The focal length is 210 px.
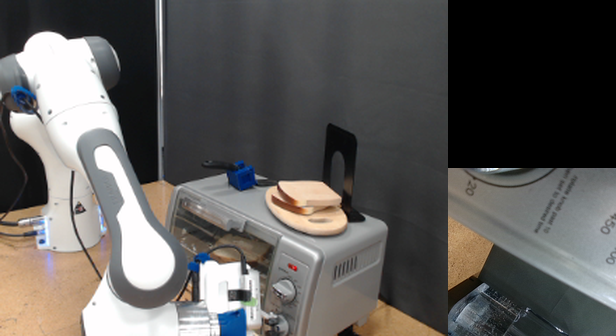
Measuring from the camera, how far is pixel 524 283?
0.49 m

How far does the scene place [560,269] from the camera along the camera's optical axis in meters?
0.07

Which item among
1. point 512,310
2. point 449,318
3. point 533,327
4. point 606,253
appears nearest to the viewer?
point 606,253

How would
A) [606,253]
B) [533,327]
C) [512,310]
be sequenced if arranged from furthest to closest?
[533,327] → [512,310] → [606,253]

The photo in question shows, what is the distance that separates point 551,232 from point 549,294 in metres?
0.42

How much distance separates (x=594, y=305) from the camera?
44.2cm

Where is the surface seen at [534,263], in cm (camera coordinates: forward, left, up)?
(7.0, -0.1, -0.4)

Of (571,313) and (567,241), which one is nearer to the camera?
(567,241)

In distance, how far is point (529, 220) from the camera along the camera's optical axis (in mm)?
64

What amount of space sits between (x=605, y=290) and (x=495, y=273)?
1.502 feet

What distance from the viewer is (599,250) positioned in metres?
0.06

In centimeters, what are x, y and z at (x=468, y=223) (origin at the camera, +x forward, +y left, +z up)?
(7.0, 2.0, 0.9)

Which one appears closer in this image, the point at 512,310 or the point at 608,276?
the point at 608,276

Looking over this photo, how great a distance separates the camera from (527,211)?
0.208 feet

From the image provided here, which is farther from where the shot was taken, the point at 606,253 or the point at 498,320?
the point at 498,320

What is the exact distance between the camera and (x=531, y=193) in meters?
0.06

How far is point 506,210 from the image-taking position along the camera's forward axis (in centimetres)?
6.5

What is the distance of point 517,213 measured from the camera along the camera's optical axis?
0.210 feet

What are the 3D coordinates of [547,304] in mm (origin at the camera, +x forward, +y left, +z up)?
(487, -36, -120)

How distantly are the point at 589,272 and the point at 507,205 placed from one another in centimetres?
3.2

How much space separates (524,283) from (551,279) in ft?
0.23
